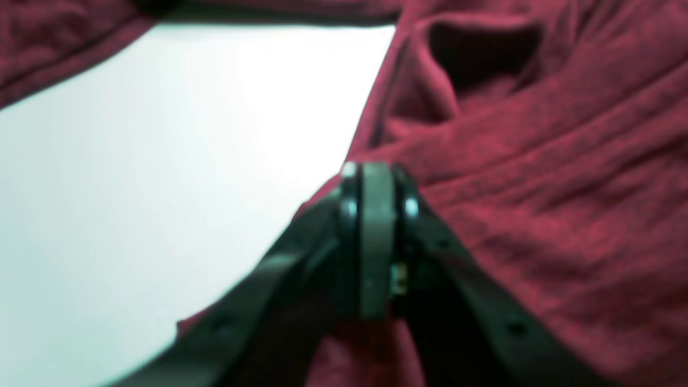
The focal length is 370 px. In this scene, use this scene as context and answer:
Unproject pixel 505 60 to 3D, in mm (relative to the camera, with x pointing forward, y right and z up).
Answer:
(119, 53, 43)

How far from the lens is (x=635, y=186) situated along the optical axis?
103 mm

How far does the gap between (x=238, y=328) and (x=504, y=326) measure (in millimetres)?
44

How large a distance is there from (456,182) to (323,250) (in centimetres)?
5.2

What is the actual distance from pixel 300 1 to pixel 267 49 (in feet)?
0.07

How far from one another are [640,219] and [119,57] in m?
0.18

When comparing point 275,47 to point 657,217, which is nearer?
point 657,217

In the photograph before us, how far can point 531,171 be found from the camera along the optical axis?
0.11m

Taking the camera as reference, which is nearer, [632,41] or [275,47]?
[632,41]

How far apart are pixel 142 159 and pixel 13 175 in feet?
0.14

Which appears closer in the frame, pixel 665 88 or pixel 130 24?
pixel 665 88

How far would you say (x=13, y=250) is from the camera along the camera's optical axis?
0.409ft

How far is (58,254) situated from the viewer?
0.12 m

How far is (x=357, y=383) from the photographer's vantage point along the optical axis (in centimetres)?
11.2

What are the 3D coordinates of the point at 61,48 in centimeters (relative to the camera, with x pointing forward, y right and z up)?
(13.4, -9.7, 5.0)

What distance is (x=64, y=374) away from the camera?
0.390 ft

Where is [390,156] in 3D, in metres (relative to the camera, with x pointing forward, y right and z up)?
(0.121, 0.015, 0.012)

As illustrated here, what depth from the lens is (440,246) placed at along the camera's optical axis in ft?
0.27

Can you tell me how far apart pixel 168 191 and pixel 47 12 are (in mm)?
75

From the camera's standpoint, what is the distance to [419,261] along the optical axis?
8.7 centimetres

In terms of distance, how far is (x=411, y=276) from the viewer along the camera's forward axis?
0.09m
